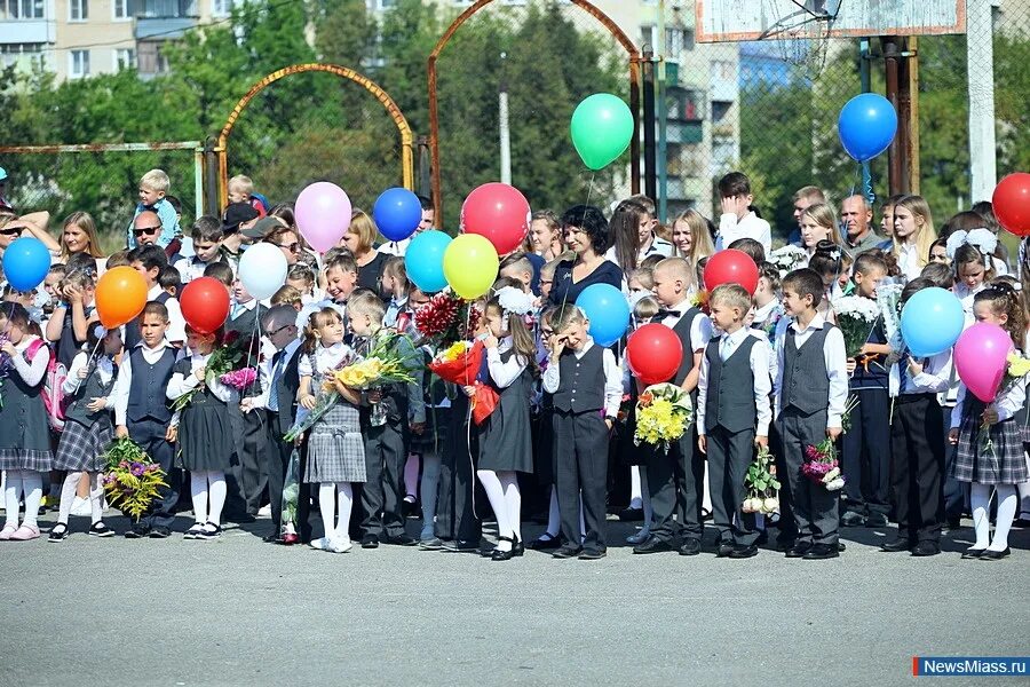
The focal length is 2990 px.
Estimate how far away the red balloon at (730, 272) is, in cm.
1829.9
